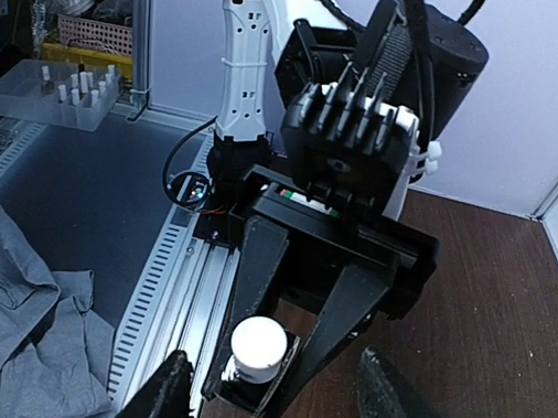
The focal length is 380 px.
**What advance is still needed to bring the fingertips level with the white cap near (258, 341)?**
0.7 centimetres

